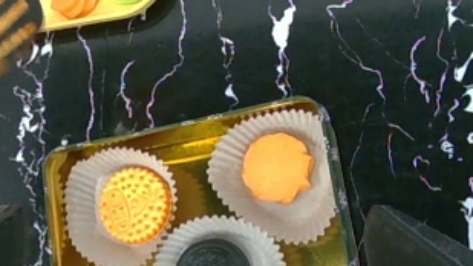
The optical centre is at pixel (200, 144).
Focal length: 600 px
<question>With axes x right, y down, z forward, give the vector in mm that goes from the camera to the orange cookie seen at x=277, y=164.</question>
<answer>45, 12, 349</answer>
